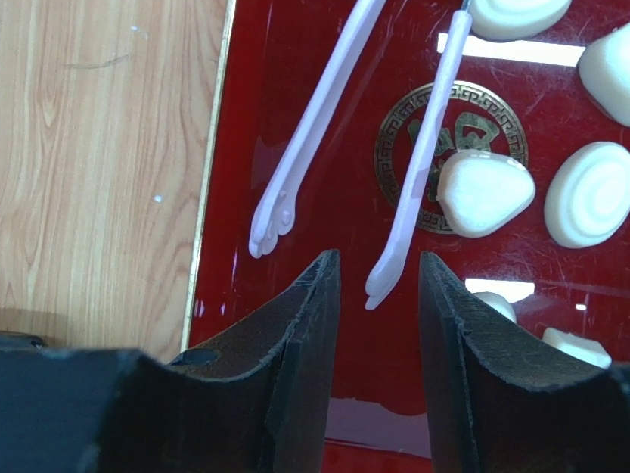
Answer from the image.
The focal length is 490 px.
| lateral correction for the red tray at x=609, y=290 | 82 millimeters right |
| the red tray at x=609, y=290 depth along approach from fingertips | 9 millimeters |
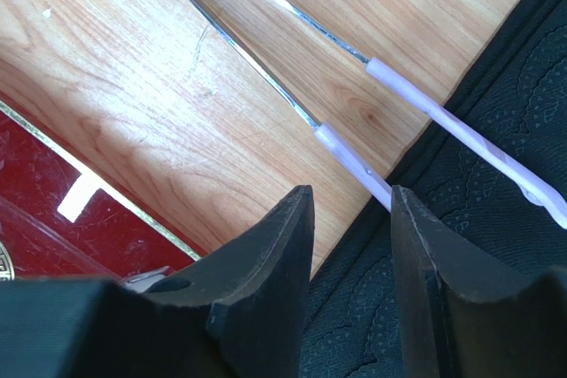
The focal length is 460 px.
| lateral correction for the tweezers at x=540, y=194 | 76 millimeters right |
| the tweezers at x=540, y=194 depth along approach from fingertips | 18 millimeters |
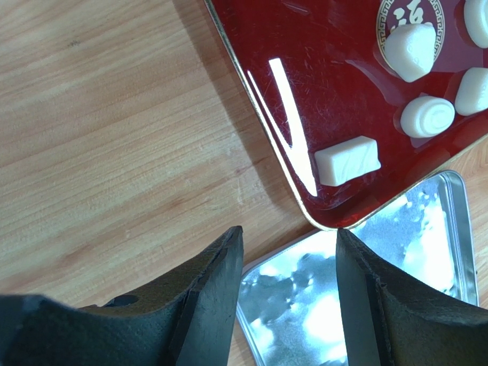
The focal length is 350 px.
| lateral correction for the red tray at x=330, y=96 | 23 millimeters right |
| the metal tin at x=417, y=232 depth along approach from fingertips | 64 millimeters |
